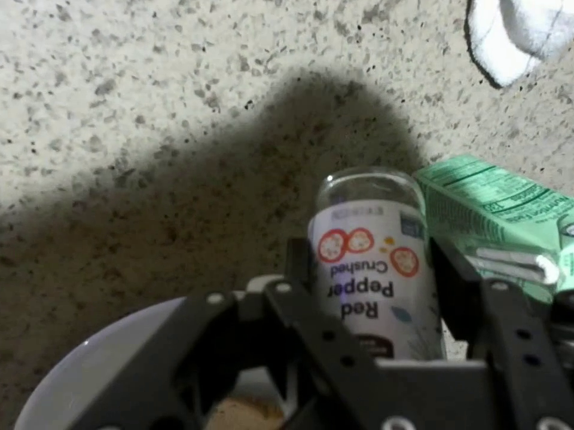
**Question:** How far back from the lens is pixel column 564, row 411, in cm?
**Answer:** 7.2 centimeters

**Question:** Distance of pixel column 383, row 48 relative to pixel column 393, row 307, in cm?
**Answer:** 16.2 centimeters

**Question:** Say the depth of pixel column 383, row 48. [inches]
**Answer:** 9.4 inches

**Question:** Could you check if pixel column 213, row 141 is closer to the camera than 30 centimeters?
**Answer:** Yes

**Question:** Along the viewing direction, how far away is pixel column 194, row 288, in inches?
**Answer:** 10.3 inches

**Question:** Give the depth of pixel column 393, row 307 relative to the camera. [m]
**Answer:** 0.133 meters

